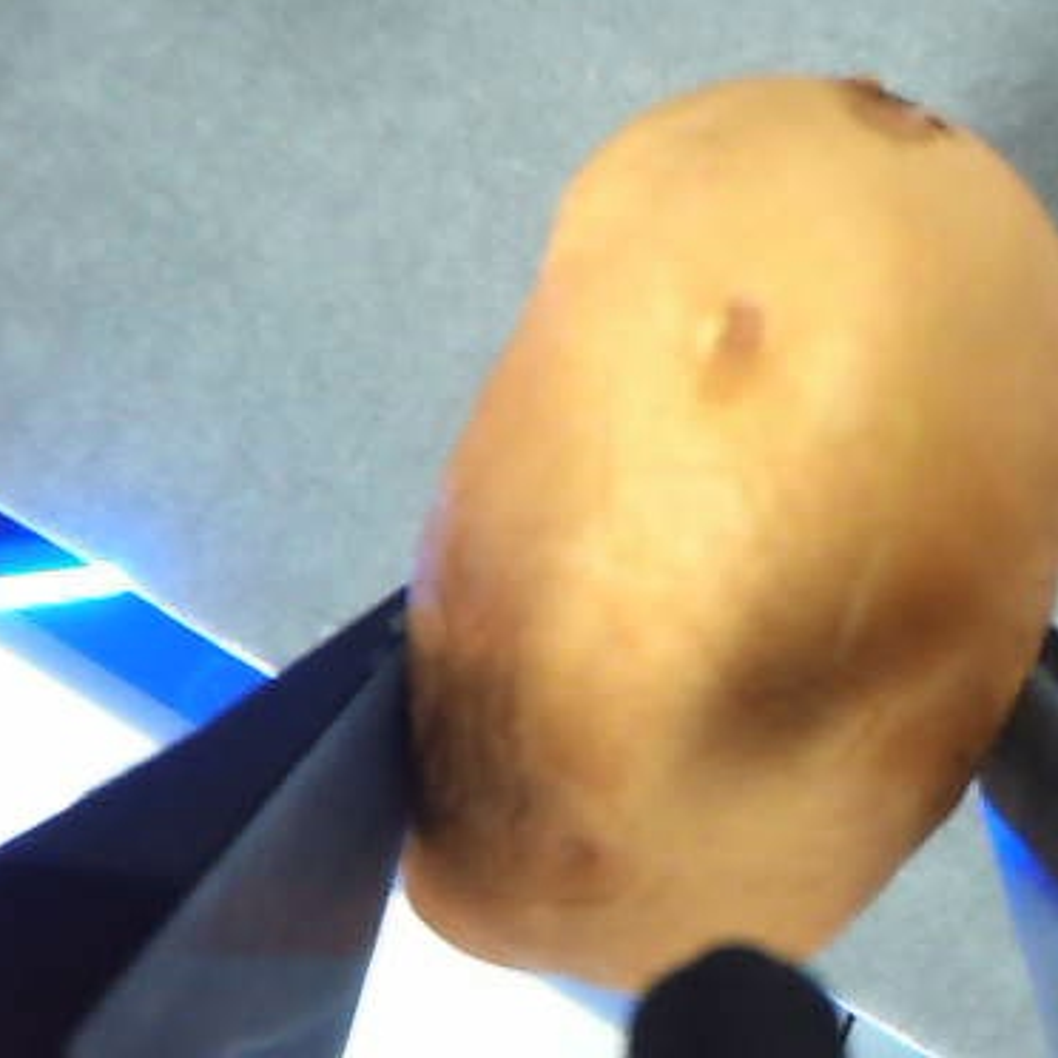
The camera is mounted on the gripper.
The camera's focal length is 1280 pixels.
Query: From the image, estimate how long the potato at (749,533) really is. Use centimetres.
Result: 7.5 centimetres.
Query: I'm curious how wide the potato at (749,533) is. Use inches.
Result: 1.9 inches.
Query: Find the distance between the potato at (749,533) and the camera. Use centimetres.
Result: 8.3 centimetres.
